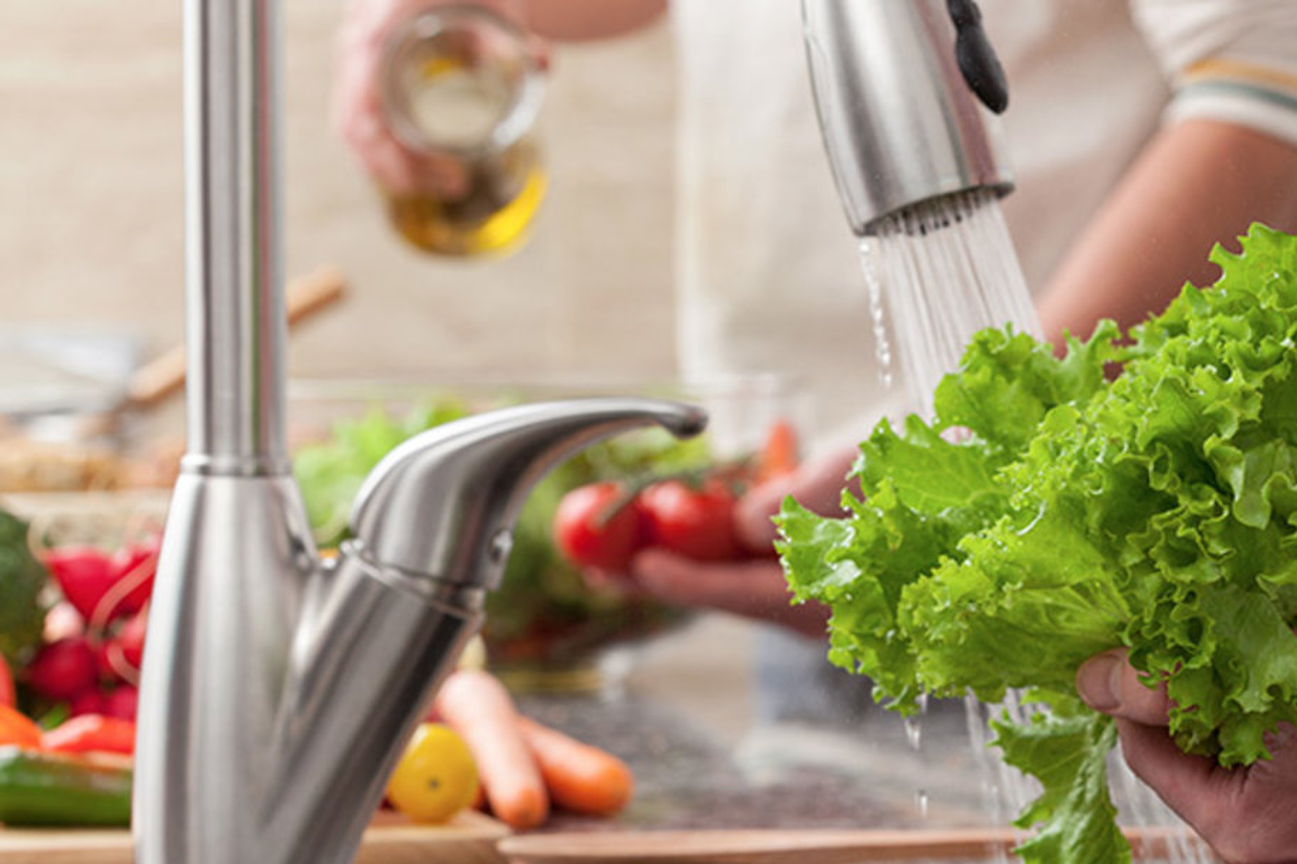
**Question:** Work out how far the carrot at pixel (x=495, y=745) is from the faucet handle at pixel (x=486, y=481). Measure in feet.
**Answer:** Somewhere around 1 ft.

